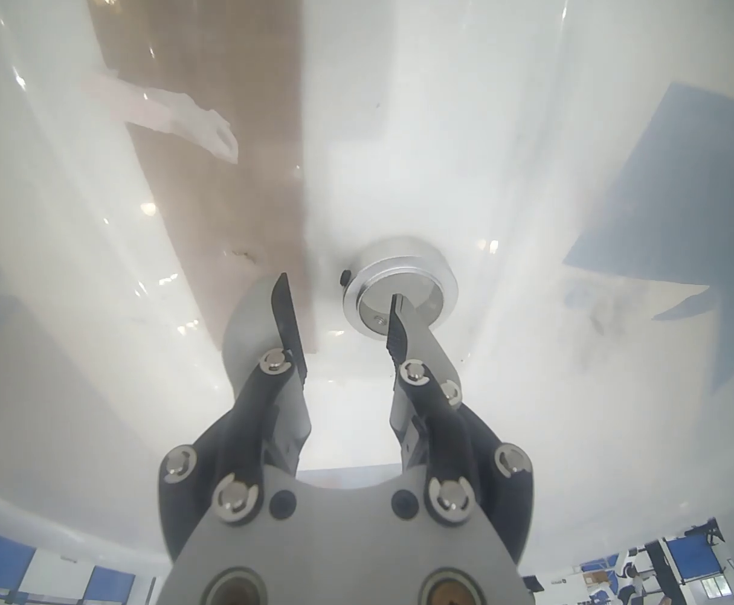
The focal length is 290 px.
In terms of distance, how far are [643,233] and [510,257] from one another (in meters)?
0.055

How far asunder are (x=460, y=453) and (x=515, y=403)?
0.163m

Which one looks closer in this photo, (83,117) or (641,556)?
(83,117)

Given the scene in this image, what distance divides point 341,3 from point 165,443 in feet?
1.086

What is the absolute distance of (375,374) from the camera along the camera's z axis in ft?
0.592

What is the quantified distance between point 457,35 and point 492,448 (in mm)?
112

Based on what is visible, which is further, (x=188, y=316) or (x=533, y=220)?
(x=188, y=316)

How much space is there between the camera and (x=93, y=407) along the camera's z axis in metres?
0.206

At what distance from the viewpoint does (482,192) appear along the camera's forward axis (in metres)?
0.107

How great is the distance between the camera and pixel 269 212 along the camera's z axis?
4.30 inches

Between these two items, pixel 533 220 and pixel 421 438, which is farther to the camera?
pixel 533 220

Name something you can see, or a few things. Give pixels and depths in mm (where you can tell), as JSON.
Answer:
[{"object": "silver metal ring", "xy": [405, 275]}, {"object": "white plastic clip", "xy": [177, 115], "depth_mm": 86}, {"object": "brown cardboard sheet", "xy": [216, 185], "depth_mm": 102}]

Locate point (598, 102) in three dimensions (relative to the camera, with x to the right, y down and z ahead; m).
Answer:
(0.073, -0.062, 0.088)

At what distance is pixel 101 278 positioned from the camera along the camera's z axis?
0.422ft

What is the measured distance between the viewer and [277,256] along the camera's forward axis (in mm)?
123

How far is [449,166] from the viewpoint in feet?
0.330

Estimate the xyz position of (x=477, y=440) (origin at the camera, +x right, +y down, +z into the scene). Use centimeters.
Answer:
(2.9, 3.7, 7.7)

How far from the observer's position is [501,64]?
0.268 ft
